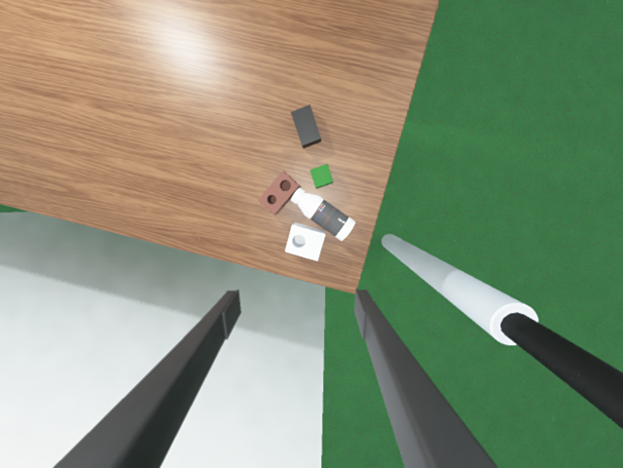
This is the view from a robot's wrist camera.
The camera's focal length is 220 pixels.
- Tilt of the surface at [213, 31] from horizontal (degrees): 0
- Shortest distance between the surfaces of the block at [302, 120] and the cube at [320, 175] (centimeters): 4.7
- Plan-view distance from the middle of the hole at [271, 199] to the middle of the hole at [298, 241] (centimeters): 9.4
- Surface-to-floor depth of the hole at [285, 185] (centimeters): 2.2
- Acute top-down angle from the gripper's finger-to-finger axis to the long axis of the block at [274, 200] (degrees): 48
